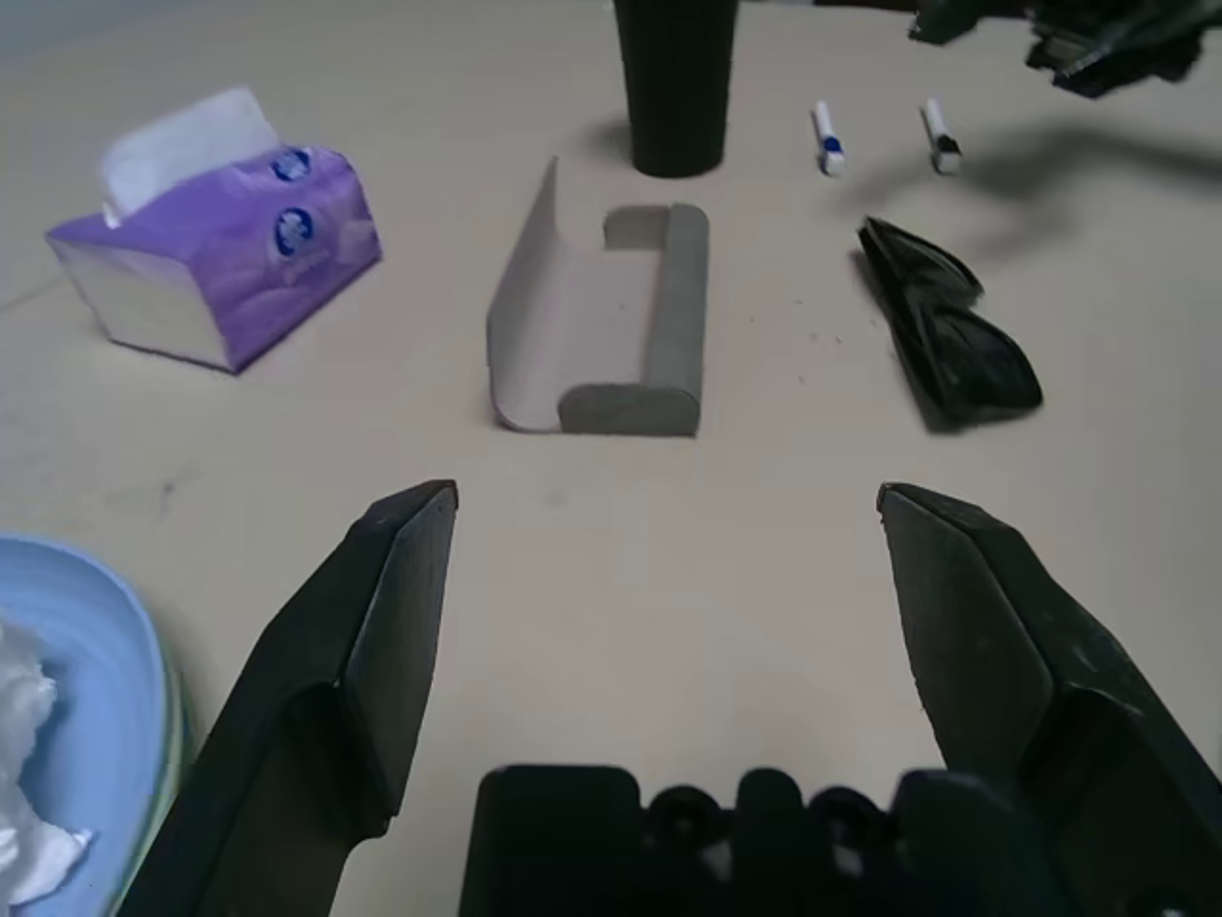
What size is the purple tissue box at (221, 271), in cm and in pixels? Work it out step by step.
Physical size ≈ 14.1 cm
Opposite edges: (99, 315), (370, 219)
Size in the image = √((370 - 99)² + (315 - 219)²) = 288 px
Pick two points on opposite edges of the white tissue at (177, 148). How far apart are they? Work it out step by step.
Physical size ≈ 3.0 cm
Opposite edges: (162, 117), (191, 177)
Size in the image = √((191 - 162)² + (177 - 117)²) = 67 px
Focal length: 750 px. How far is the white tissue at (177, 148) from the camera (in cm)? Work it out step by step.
Distance from the camera = focal length × physical size / size in the image = 750 × 3.0 / 67 = 33.6 cm
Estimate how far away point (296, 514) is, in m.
0.28
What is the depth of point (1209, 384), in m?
0.29
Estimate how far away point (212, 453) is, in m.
0.31
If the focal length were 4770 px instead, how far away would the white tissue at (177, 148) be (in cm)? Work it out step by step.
Distance from the camera = focal length × physical size / size in the image = 4770 × 3.0 / 67 = 213.6 cm
